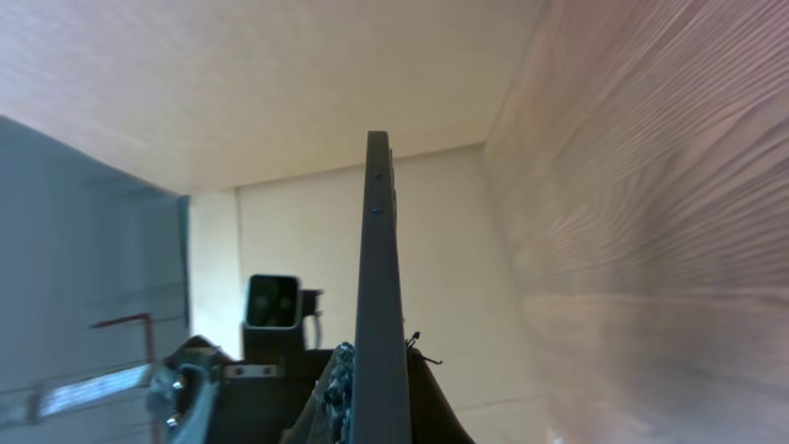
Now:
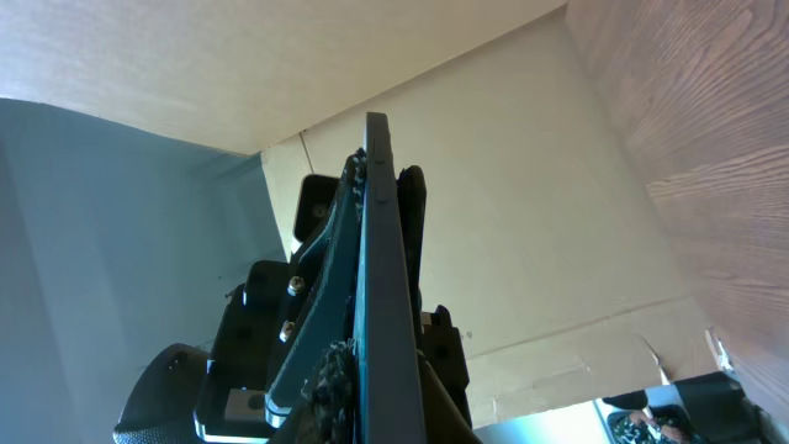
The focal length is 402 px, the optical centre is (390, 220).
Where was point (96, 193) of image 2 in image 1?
out of view
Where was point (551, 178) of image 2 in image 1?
[450, 275]
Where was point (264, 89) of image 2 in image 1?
[220, 147]
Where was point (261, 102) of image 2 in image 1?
[213, 157]
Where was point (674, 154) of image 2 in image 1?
[541, 280]
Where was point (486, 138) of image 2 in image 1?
[403, 230]
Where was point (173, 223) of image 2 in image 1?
[54, 234]
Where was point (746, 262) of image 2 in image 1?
[577, 374]
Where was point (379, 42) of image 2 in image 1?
[332, 136]
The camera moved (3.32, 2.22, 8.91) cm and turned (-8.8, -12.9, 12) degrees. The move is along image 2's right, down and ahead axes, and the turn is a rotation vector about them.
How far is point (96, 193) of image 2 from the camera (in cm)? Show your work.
In image 1: out of view, so can't triangulate
Depth ≈ 191.3 cm
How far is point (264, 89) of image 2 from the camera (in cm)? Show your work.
In image 1: (220, 147)
Lens distortion: small
Without the rotation = (220, 147) rotated by (8.8, 12.9, -12) degrees = (298, 116)
Disparity in x = 298 - 264 = 34 px
Pixels from centre = 298 - 390 = -92 px
Depth = (focal length × move right - pixels from centre × move ahead) / disparity = (402 × 3.32 - (-92) × 8.91) / 34 = (1334.64 - (-819.72)) / 34 = 2154.36 / 34 = 63.4 cm
